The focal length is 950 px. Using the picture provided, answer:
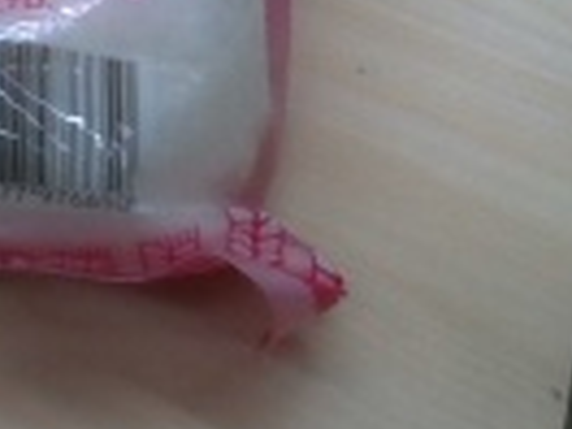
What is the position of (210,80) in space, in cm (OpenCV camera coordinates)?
(-1.1, -1.9, 13.7)

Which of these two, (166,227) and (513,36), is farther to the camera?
(513,36)

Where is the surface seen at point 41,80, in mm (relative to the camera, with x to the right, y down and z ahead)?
(-34, -19, 128)

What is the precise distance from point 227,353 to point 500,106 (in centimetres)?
7.5

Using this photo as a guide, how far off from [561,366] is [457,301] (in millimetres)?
19

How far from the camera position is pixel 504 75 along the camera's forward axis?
0.19 meters

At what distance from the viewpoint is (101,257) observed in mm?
136

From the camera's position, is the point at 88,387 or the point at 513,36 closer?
the point at 88,387

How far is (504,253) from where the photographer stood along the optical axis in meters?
0.17

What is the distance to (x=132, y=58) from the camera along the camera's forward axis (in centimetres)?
13.3

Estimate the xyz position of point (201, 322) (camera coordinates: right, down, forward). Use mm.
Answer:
(-14, 18, 156)

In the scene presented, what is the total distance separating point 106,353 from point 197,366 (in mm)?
15

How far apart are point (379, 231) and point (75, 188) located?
0.06 meters

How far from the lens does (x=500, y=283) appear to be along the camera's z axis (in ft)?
0.54

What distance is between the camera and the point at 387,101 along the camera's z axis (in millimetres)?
187

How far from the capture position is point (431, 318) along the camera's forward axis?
0.525ft

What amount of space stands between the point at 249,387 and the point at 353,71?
7.2 cm

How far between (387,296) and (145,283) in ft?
0.13

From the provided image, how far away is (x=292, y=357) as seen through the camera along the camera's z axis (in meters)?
0.15

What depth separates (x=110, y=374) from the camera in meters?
0.15
